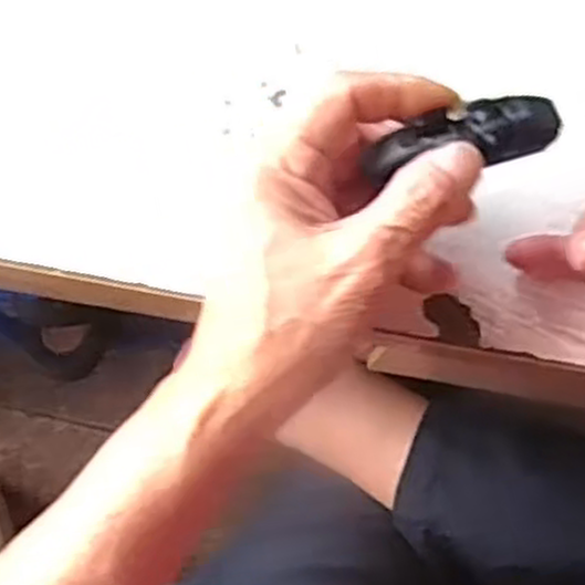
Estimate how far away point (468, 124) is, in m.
0.31
